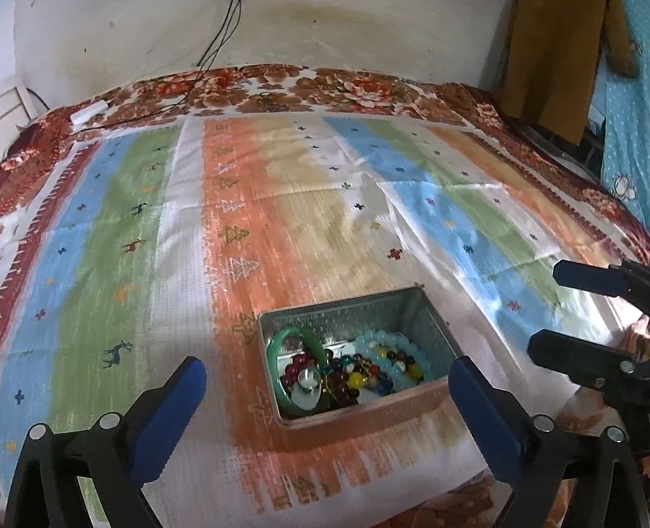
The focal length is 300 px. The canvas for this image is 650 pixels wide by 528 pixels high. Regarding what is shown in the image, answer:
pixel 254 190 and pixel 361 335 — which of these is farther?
pixel 254 190

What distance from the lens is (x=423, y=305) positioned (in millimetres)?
245

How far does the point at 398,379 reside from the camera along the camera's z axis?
0.804ft

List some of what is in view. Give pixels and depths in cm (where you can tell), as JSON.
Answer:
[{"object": "green bangle", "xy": [279, 338]}, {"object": "metal tin", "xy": [437, 328], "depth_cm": 22.8}, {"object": "striped cloth", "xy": [136, 228], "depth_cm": 35.9}]

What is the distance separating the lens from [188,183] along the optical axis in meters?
0.461

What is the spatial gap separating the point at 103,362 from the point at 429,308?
30.4 cm

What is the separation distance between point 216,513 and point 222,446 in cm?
5.6

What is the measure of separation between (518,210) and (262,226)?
0.524 m

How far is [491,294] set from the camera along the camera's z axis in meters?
0.354

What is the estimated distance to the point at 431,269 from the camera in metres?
0.359

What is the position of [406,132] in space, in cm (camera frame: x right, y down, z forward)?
(23.2, -37.9, 77.9)

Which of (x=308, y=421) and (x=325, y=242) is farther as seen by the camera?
(x=325, y=242)

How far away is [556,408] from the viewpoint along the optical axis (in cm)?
22.1

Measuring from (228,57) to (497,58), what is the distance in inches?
48.49

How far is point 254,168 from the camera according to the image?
514mm

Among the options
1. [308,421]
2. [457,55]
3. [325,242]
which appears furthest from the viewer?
[457,55]

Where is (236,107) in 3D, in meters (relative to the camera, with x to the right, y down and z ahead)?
(-0.259, -0.463, 0.770)

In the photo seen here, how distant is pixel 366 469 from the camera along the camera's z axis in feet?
0.620
